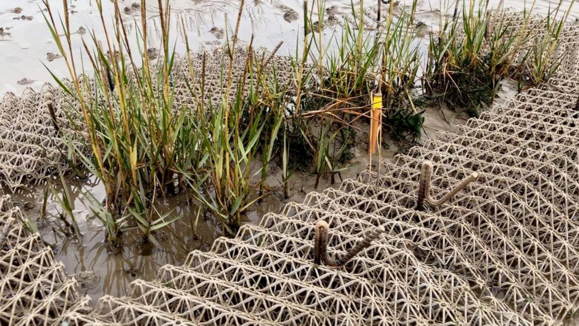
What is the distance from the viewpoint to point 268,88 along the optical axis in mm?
3084

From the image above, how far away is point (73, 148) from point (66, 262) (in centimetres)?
78

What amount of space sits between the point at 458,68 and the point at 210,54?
6.92 feet

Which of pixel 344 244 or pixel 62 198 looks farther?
pixel 62 198

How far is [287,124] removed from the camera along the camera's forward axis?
9.52 ft

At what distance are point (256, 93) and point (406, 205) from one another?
0.98 m

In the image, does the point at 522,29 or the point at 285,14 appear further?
the point at 285,14

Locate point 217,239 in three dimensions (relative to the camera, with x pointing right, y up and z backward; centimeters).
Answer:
(-32, -33, -203)

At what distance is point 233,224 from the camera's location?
243 centimetres

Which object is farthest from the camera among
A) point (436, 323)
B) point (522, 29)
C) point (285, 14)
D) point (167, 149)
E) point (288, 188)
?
point (285, 14)

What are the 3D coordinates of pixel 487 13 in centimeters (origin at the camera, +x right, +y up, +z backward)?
(161, 121, -378)

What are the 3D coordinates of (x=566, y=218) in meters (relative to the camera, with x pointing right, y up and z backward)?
(1.32, -0.26, -2.21)

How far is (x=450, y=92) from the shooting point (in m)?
3.70

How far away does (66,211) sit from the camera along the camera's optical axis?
254cm

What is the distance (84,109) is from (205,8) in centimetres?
438

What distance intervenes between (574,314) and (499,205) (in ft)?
1.79

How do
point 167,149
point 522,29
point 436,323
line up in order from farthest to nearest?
point 522,29, point 167,149, point 436,323

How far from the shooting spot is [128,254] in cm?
234

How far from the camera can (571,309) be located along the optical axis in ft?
6.35

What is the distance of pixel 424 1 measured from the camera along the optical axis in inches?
249

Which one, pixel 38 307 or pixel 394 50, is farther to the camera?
pixel 394 50

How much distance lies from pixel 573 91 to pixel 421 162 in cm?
152

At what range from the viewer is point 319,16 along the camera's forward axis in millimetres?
2732
